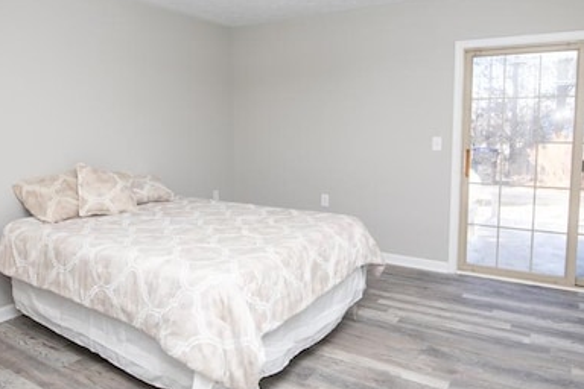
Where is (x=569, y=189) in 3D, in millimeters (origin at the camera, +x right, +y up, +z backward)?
(2247, 51, -3788)

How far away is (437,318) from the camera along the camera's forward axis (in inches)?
128

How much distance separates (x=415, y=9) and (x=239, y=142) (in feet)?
7.66

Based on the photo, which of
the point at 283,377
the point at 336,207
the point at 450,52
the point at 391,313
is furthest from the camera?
the point at 336,207

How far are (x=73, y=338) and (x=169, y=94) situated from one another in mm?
2437

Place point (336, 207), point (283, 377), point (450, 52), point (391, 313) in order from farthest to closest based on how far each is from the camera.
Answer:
point (336, 207), point (450, 52), point (391, 313), point (283, 377)

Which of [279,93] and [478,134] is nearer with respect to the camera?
[478,134]

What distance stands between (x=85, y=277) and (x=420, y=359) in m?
1.92

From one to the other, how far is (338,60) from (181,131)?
1711 mm

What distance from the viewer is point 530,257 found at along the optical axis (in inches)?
159

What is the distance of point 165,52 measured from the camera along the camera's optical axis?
14.0ft

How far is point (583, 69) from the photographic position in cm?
360

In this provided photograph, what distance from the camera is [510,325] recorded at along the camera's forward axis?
314cm

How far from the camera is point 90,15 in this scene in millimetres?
3540

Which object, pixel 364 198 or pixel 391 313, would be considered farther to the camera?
pixel 364 198

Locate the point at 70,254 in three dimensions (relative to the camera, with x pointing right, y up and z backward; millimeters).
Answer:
(-1244, -332, -2582)

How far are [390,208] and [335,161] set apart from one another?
72 centimetres

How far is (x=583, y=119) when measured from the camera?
3.66 m

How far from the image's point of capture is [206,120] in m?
4.86

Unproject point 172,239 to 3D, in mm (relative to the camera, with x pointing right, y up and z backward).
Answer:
(-683, -251, -2630)

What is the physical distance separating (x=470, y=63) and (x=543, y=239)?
1.62 m

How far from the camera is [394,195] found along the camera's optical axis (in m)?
4.40
